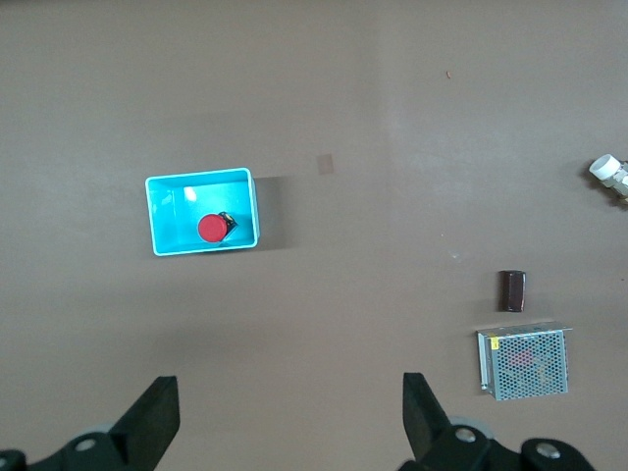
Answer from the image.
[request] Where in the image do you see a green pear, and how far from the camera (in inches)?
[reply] not in view
